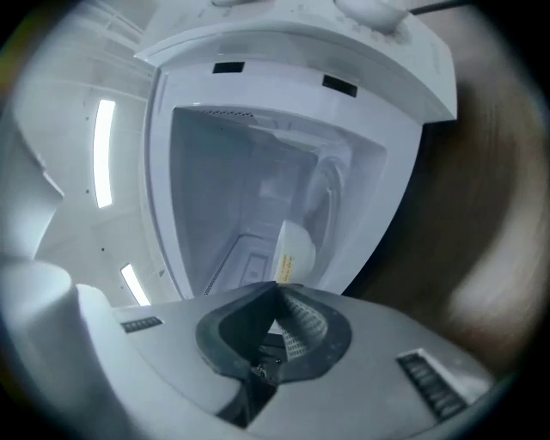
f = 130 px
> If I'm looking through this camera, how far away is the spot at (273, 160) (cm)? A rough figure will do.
From the viewpoint of this photo, the spot at (273, 160) is 33 centimeters away.
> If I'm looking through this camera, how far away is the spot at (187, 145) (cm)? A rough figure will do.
From the viewpoint of this photo, the spot at (187, 145) is 10 centimeters away.
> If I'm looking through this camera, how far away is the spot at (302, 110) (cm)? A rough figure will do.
From the viewpoint of this photo, the spot at (302, 110) is 7 centimeters away.
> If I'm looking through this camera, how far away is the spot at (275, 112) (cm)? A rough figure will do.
From the viewpoint of this photo, the spot at (275, 112) is 8 centimeters away.
